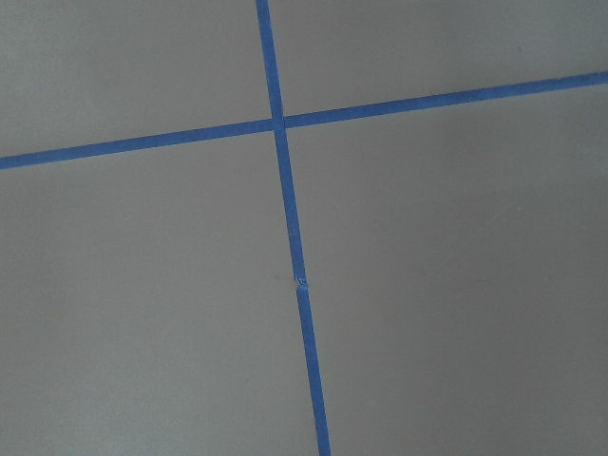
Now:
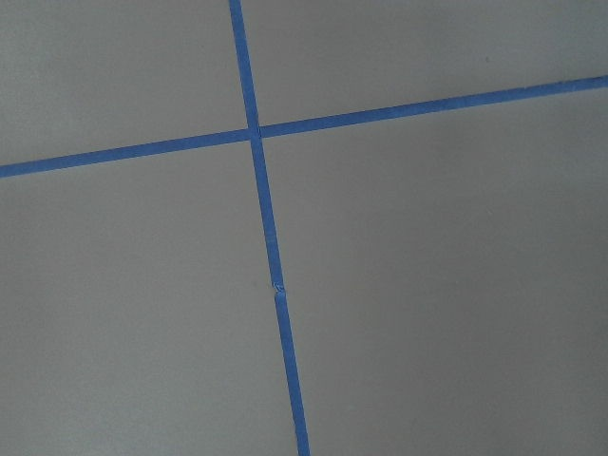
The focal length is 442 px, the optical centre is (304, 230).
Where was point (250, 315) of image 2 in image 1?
[271, 308]
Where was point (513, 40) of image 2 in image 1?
[546, 29]
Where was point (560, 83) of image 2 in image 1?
[593, 74]
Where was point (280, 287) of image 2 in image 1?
[302, 280]
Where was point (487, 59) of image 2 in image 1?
[519, 49]
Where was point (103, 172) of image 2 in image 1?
[125, 161]
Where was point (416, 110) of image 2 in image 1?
[444, 101]
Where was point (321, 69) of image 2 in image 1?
[347, 59]
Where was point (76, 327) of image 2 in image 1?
[97, 317]
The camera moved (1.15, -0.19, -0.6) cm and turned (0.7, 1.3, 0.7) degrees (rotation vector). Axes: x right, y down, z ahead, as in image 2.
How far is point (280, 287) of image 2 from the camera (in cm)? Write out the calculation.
Same point in image 1: (302, 280)
Lens distortion: small
Corrected for the turn = (302, 280) rotated by (-0.7, -1.3, -0.7) degrees = (293, 286)
Shift in x = 293 − 280 = 13 px
Pixels from centre = 293 − 304 = -11 px
Depth = (focal length × move right − pixels from centre × move ahead) ÷ shift = (442 × 1.15 − (-11) × (-0.6)) ÷ 13 = (508.3 − 6.6) ÷ 13 = 501.7 ÷ 13 = 38.6 cm
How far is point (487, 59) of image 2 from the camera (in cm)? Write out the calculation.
Same point in image 1: (519, 49)
Lens distortion: small
Corrected for the turn = (519, 49) rotated by (-0.7, -1.3, -0.7) degrees = (504, 55)
Shift in x = 504 − 487 = 17 px
Pixels from centre = 504 − 304 = 200 px
Depth = (focal length × move right − pixels from centre × move ahead) ÷ shift = (442 × 1.15 − 200 × (-0.6)) ÷ 17 = (508.3 − (-120)) ÷ 17 = 628.3 ÷ 17 = 37.0 cm
